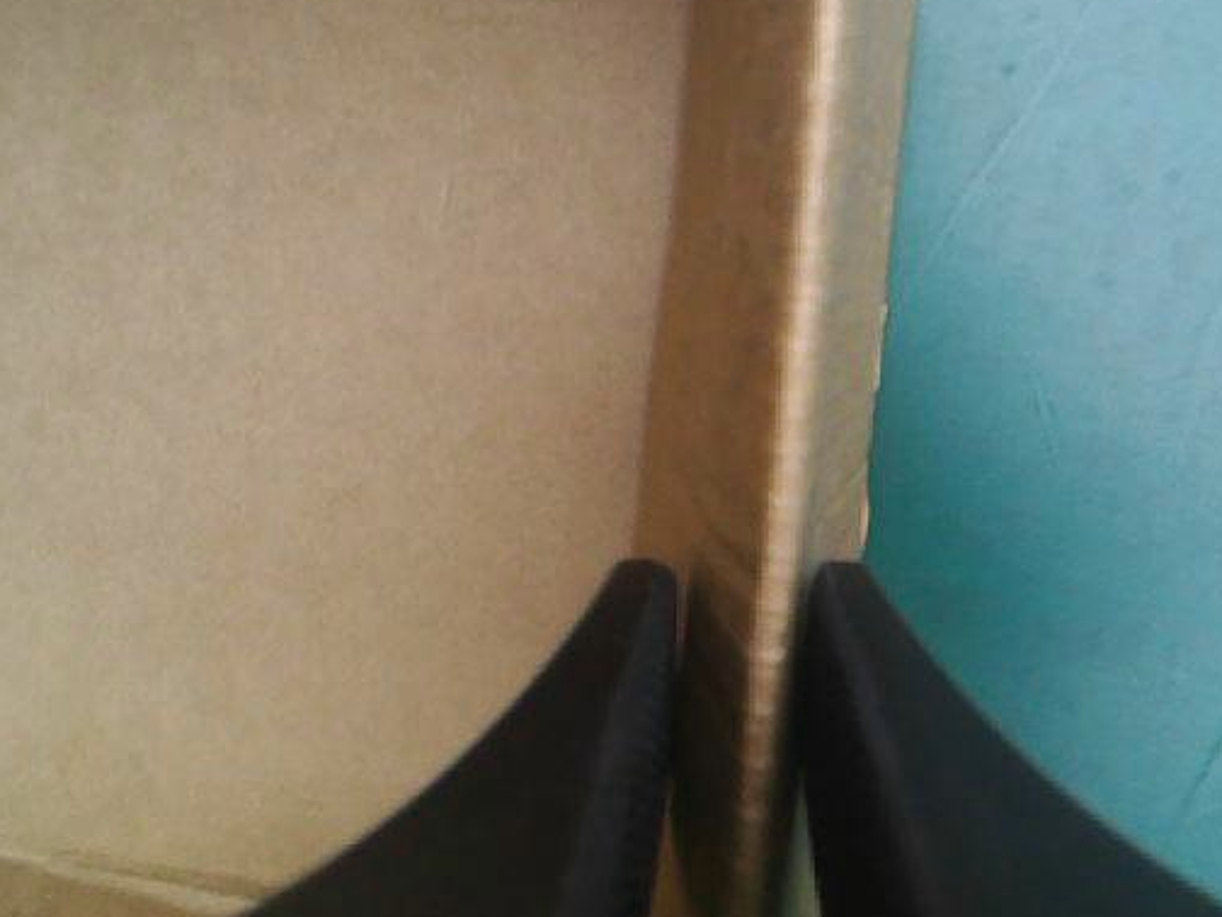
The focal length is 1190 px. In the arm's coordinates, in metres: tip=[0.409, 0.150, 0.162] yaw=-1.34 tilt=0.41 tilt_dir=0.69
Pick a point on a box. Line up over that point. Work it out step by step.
Box: pixel (425, 161)
Going straight down, the gripper lands at: (740, 649)
Gap right in the picture ≈ -0.063 m
Gap up in the picture ≈ 0.059 m
Picture right, in the arm's axes = (cos(yaw), sin(yaw)) = (cos(-1.34), sin(-1.34)) = (0.229, -0.973)
Picture up, in the arm's axes = (-sin(yaw), cos(yaw)) = (0.973, 0.229)
Move = gap right × picture right + gap up × picture up = -0.063 × (0.229, -0.973) + 0.059 × (0.973, 0.229) = (0.043, 0.075) m
New position = tip + move = (0.409, 0.150) + (0.043, 0.075) = (0.452, 0.225) m
Distance to move = √(0.043² + 0.075²) = 0.086 m
Lined up already (within 0.02 m)? 0.086 ≥ 0.02, so no
